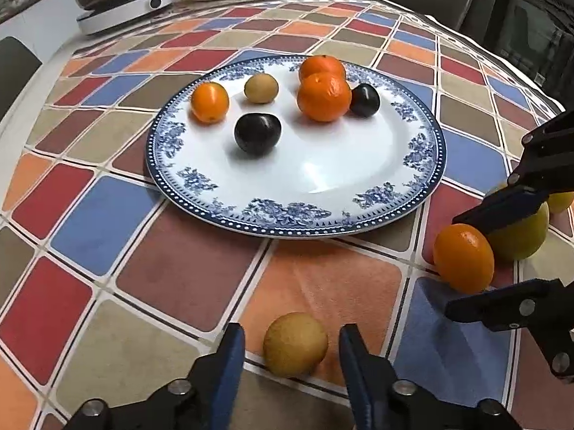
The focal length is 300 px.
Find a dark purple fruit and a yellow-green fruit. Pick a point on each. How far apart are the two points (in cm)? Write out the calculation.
Dark purple fruit: at (258, 132), depth ≈ 17.3 cm
Yellow-green fruit: at (296, 339), depth ≈ 11.1 cm
Gap in the image plane ≈ 11.0 cm
Depth gap = 17.3 − 11.1 = 6.2 cm
Total distance = √(gap in the image plane² + depth gap²) = √(11.0² + 6.2²) = 12.6 cm
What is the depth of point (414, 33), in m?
0.38
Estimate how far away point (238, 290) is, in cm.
14.6
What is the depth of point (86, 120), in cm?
23.4
